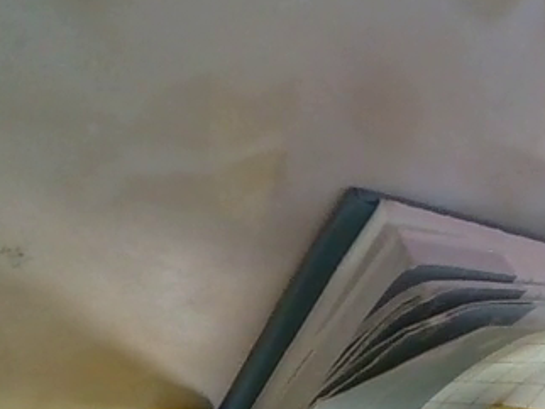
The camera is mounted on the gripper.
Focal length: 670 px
[request] Say the depth of point column 376, row 198.
A. 45mm B. 134mm C. 78mm
[reply] C
[request] Does point column 209, row 166 lie beyond 90mm of the camera?
A. Yes B. No
[reply] B
[request] Tell me how far into the scene point column 249, row 227 sits, measured from the camera.
A. 46mm B. 29mm C. 18mm D. 75mm
[reply] D
[request] How far does the camera sit from point column 539, row 156?
A. 133mm B. 82mm C. 51mm
[reply] B
